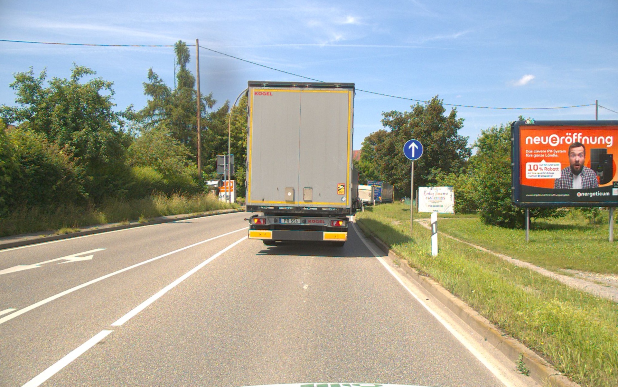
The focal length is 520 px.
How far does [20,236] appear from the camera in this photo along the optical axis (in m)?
15.3

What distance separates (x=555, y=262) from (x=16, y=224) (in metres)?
15.6

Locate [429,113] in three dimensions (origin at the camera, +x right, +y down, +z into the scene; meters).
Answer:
(9.18, -5.80, 41.20)

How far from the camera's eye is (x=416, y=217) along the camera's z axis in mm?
34160

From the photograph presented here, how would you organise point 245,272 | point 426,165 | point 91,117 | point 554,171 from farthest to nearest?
point 426,165 > point 91,117 > point 554,171 > point 245,272

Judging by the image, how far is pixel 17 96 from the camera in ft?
70.8

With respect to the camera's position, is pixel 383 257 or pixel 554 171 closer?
pixel 383 257

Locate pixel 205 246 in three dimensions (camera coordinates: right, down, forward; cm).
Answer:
(-291, 145, 1398)

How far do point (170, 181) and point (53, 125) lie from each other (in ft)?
35.7

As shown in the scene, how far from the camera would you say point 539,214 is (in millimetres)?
24192

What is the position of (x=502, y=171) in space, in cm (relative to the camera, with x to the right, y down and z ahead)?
(859, -81, 2372)

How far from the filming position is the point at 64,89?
22718 millimetres

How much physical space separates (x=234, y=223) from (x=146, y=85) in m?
26.3

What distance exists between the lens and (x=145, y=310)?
6.73 m

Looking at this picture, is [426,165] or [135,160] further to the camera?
[426,165]

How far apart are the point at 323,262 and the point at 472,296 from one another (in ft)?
16.4

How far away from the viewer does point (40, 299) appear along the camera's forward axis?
7201 mm

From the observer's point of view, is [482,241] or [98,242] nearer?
[98,242]

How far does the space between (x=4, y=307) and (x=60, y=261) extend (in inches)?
172

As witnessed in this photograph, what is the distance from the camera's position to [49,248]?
1309 centimetres

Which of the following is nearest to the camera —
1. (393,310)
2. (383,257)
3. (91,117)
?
(393,310)

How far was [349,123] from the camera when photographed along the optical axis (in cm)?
1232

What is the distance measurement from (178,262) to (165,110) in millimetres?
36108
